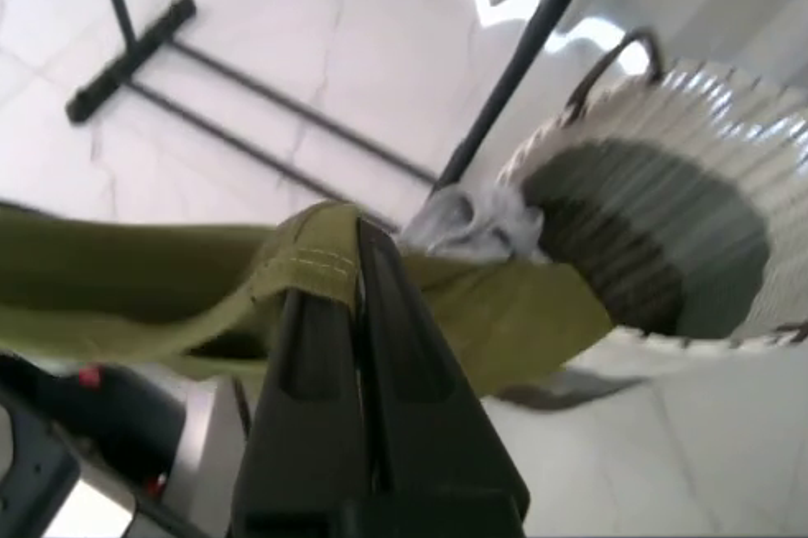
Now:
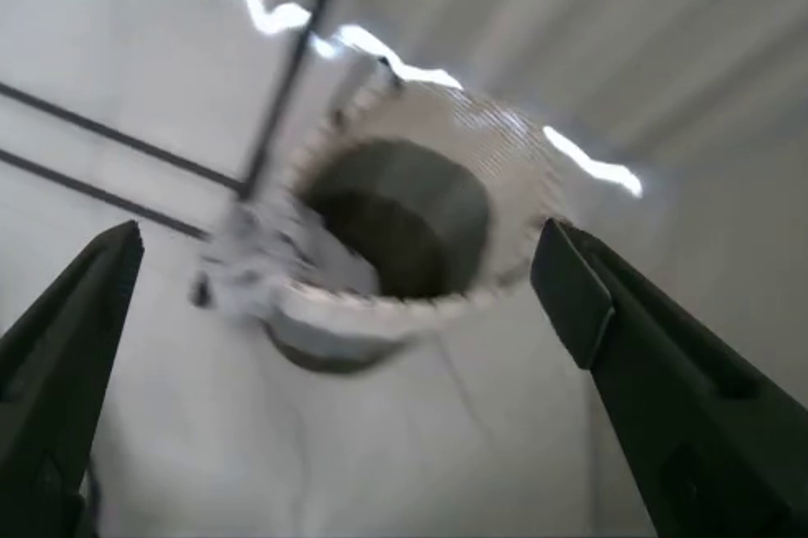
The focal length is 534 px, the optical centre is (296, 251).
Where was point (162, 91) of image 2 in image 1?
[371, 80]
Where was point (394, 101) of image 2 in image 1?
[645, 89]
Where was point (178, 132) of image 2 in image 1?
[382, 123]
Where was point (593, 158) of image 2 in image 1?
out of view
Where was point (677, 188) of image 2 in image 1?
out of view
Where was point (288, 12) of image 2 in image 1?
[516, 3]
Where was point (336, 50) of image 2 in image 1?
[568, 45]
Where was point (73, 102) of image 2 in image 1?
[285, 87]
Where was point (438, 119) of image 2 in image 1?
[705, 120]
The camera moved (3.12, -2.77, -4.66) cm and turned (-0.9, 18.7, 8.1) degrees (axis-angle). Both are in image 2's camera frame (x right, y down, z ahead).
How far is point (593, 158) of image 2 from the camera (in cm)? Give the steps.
Match in image 1: out of view, so can't triangulate
Estimated depth ≈ 146.6 cm
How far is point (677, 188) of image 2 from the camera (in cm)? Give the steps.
Match in image 1: out of view, so can't triangulate
Estimated depth ≈ 122.9 cm
